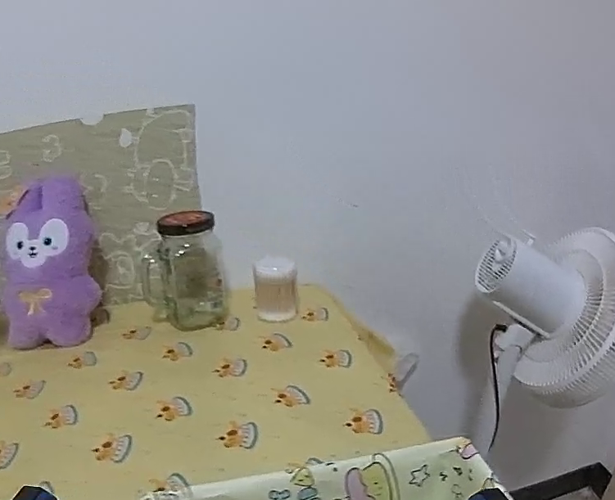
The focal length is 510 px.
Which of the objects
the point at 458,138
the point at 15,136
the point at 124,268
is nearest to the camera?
the point at 15,136

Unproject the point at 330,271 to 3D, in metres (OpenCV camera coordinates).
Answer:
(0.036, 0.033, 0.789)

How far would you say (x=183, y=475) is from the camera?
15.00 inches

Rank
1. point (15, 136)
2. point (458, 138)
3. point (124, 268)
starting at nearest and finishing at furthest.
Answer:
point (15, 136), point (124, 268), point (458, 138)

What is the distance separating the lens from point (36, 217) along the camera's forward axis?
0.59 metres

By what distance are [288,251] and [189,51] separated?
327mm

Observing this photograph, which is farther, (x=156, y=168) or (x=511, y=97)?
(x=511, y=97)

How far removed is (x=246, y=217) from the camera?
73.1 centimetres

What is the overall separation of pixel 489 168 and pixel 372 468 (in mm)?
657

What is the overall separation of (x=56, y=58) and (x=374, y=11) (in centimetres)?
44.5

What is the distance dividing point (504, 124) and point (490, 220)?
0.17 metres

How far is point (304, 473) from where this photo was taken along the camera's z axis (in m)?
0.26

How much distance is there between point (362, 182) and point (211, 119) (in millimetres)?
239

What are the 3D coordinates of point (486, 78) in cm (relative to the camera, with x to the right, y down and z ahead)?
(28.9, -28.6, 75.5)

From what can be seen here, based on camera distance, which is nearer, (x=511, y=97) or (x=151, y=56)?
(x=151, y=56)

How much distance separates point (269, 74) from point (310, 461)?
0.51 metres

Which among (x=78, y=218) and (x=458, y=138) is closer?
(x=78, y=218)

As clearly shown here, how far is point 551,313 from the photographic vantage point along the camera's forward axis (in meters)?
0.68

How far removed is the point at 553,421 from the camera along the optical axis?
1058mm

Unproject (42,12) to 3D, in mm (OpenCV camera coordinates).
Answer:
(-341, -343, 567)

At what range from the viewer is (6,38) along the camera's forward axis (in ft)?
1.84

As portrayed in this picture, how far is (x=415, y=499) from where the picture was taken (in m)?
0.28

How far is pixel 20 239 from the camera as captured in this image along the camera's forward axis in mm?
579
